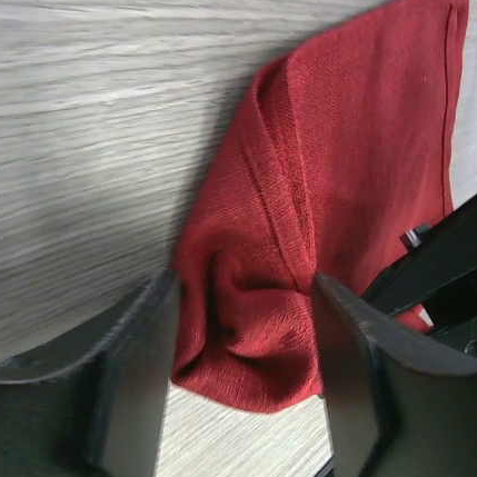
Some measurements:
the dark red cloth napkin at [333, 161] left/right of gripper:
right
the dark red cloth napkin depth along approach from the fingertips:
7.2 centimetres
